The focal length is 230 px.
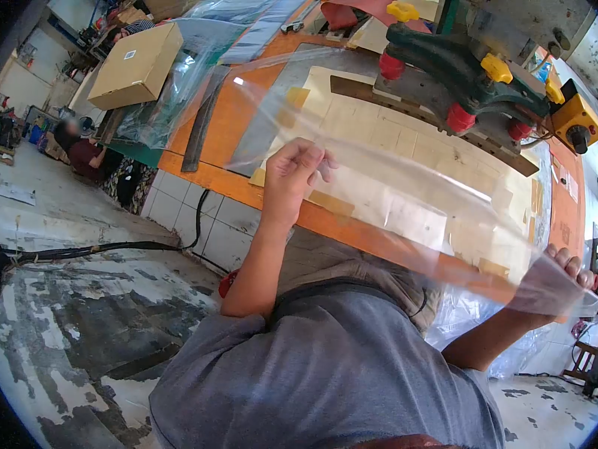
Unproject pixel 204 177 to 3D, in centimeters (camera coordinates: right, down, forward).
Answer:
(-20.3, -9.8, 45.7)

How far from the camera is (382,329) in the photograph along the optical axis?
0.964ft

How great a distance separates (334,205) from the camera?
0.39m

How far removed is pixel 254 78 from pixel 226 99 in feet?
0.28

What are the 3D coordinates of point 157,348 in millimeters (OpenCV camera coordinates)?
(-366, 318, 443)

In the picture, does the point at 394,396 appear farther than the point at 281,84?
No

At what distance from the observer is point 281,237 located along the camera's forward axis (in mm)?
345

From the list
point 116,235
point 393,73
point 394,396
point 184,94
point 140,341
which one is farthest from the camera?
point 116,235

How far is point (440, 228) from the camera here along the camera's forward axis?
0.35 metres

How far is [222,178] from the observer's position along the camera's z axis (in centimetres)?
44.6

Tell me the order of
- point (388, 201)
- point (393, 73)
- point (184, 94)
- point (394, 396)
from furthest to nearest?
1. point (184, 94)
2. point (388, 201)
3. point (393, 73)
4. point (394, 396)

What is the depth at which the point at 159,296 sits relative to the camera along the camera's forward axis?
0.70 metres

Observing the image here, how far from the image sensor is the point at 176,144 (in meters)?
0.48

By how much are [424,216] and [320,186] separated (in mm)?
192

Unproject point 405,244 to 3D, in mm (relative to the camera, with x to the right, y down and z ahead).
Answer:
(183, 35, 364)

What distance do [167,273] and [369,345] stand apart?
3.229ft

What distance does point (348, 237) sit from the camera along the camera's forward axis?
0.39m

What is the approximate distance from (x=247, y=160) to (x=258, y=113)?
114 mm

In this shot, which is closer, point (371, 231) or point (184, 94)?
point (371, 231)

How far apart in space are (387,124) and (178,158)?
46.9cm

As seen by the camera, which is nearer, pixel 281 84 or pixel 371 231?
pixel 371 231

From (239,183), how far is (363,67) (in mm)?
380

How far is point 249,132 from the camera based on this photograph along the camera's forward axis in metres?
0.45
